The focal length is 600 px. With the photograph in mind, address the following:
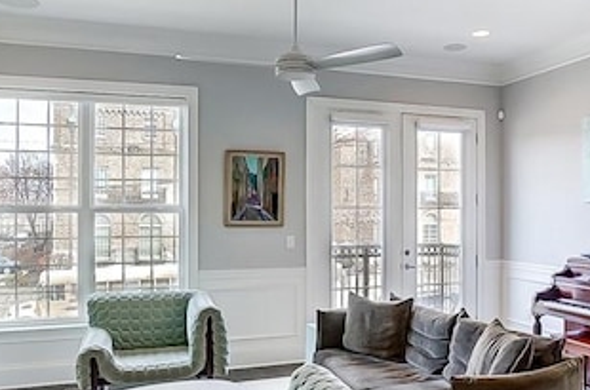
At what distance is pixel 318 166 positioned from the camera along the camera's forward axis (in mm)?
5545

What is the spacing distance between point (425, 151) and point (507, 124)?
93 cm

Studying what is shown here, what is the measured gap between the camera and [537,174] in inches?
220

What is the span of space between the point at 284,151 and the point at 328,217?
0.74m

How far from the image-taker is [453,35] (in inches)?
200

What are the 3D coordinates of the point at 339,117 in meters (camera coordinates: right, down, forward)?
(0.43, -0.72, 5.62)

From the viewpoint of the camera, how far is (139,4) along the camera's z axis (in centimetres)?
451

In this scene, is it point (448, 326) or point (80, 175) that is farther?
point (80, 175)

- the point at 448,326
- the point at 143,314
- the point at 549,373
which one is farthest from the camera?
the point at 143,314

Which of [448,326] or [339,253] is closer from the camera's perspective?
[448,326]

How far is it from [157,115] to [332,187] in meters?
1.68

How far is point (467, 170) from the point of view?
605cm

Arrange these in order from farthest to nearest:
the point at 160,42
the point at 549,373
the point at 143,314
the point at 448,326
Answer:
the point at 160,42
the point at 143,314
the point at 448,326
the point at 549,373

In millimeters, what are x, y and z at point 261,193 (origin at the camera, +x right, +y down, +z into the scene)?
(-286, -7, 5378)

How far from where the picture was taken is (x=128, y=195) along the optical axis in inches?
205

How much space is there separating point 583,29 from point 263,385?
153 inches

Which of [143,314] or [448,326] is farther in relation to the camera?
[143,314]

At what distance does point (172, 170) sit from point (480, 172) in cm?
307

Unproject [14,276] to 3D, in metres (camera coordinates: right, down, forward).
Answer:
(-2.25, 0.67, 4.95)

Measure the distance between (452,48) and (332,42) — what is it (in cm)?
112

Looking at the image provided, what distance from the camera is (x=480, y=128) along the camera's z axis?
6.07 m

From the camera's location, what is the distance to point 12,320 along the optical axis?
491 cm

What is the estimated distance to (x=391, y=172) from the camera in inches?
227
